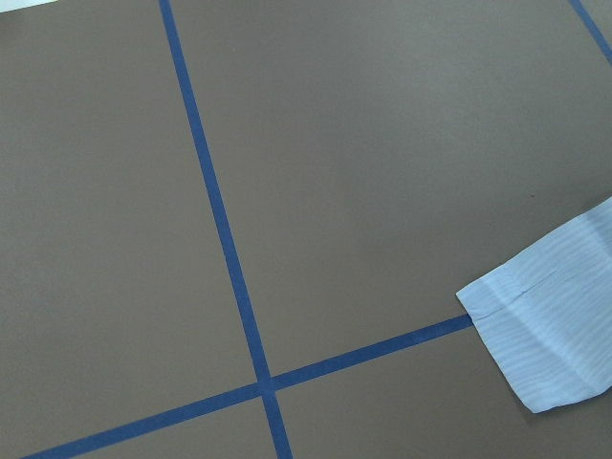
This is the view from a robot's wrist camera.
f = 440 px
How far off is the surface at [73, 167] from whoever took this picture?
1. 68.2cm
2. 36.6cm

2. 36.6cm

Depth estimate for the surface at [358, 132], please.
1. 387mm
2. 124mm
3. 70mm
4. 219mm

1. 387mm

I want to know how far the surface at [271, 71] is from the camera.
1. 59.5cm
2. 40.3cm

2. 40.3cm

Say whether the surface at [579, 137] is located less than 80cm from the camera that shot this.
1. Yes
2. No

1. Yes

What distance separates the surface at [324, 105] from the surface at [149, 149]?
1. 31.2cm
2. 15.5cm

2. 15.5cm

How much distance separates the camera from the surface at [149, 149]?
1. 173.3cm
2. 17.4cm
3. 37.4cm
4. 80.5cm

3. 37.4cm

